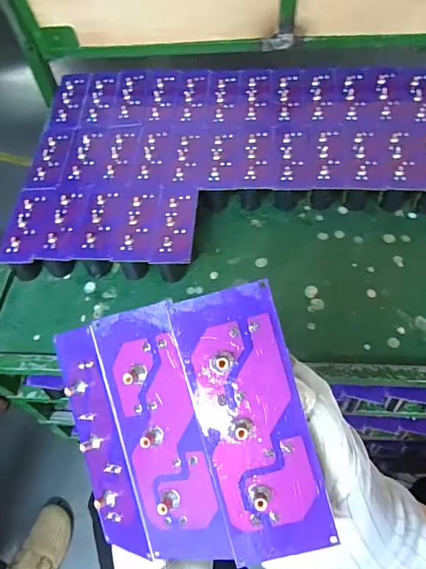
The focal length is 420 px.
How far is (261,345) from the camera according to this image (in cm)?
21.6

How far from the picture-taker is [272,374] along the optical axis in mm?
216

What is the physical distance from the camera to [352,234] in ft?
2.07

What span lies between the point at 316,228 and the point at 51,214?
390 mm

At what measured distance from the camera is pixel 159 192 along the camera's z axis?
0.63 metres

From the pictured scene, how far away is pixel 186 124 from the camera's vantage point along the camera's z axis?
708 mm

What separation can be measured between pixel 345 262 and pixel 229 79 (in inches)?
15.76

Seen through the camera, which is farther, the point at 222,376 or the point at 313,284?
the point at 313,284

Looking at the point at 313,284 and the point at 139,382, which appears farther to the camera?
the point at 313,284

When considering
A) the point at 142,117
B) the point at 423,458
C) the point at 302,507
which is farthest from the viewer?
the point at 423,458

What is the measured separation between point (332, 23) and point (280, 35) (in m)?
0.08

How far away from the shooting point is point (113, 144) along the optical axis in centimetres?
69.6

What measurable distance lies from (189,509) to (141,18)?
2.345ft

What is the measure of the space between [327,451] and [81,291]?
463mm

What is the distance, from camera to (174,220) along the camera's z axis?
59.5 cm

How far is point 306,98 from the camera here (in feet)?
2.35

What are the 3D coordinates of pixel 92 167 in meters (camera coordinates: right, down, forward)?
(-0.189, -0.183, 0.669)

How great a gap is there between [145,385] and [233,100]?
24.60 inches

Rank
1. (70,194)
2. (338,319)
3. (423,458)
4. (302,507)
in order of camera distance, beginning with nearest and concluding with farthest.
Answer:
(302,507) < (338,319) < (70,194) < (423,458)

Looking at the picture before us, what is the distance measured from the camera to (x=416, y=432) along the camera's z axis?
2.121 ft

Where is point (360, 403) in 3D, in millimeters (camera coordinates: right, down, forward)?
(203, 164, 586)

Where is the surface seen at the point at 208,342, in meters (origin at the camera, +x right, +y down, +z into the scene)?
(-0.002, 0.030, 0.218)

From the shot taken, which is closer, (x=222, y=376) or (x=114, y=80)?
(x=222, y=376)
